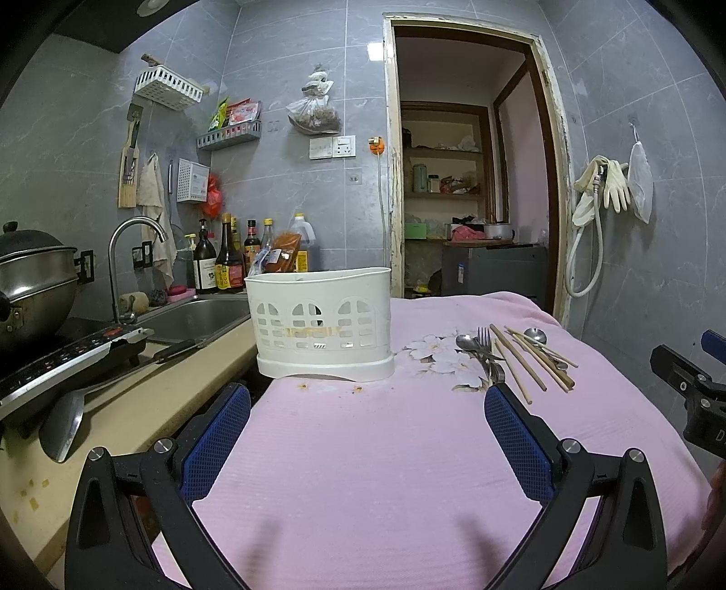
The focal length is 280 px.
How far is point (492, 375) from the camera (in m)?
0.319
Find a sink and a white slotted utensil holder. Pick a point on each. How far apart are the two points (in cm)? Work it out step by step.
Sink: at (191, 318), depth ≈ 75.3 cm
White slotted utensil holder: at (320, 322), depth ≈ 31.4 cm
Offset in the image plane ≈ 49.5 cm
Depth offset = 75.3 - 31.4 = 43.9 cm
Distance = √(offset in the image plane² + depth offset²) = √(49.5² + 43.9²) = 66.2 cm
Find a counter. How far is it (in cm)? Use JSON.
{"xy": [136, 400], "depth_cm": 23.3}
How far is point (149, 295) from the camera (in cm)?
68.7
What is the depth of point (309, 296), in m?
0.306
